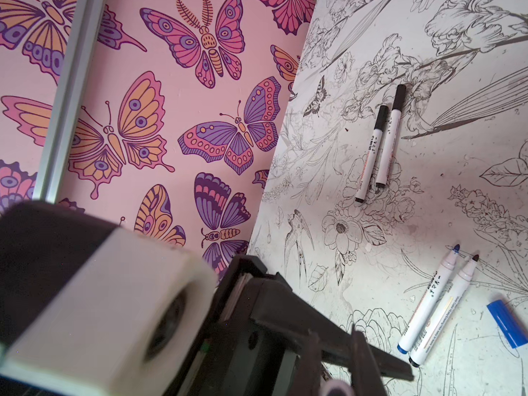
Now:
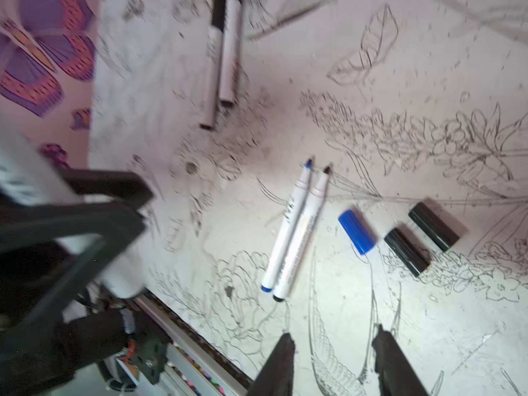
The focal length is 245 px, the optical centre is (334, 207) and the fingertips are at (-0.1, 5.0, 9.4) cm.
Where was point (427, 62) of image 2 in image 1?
out of view
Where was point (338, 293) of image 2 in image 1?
[479, 377]
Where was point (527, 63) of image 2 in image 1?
out of view
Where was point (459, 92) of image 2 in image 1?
out of view
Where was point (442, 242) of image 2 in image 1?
out of view
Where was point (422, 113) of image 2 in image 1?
out of view
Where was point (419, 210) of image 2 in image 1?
out of view
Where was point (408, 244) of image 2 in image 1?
out of view
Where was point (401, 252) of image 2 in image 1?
out of view
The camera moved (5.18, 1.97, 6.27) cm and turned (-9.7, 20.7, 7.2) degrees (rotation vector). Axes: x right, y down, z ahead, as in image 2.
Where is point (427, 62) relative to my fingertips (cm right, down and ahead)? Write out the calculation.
Same point in image 1: out of view, so can't triangulate
Estimated depth ≈ 17.4 cm
Right of the camera ≈ 6.7 cm
Down from the camera ≈ -9.6 cm
Offset = (right, down, depth) − fingertips = (6.7, -9.6, 17.4) − (-0.1, 5.0, 9.4) = (6.8, -14.6, 8.0) cm
Would closing now pinch that exact spot? no
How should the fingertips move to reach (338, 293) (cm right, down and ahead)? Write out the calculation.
Same point in image 1: (479, 377)
Lens distortion: small
Without the rotation = (479, 377) rotated by (9.7, -20.7, -7.2) degrees = (383, 294)
Disparity in x = 383 − 338 = 45 px
Pixels from centre = 383 − 334 = 49 px
Depth = (focal length × move right − pixels from centre × move ahead) / disparity = (245 × 5.18 − 49 × 6.27) / 45 = (1269.1 − 307.23) / 45 = 961.87 / 45 = 21.4 cm
Right of the camera ≈ 0.4 cm
Down from the camera ≈ 7.0 cm
Offset = (right, down, depth) − fingertips = (0.4, 7.0, 21.4) − (-0.1, 5.0, 9.4) = (0.5, 2.0, 12.0) cm
Would closing now pinch that exact spot? no
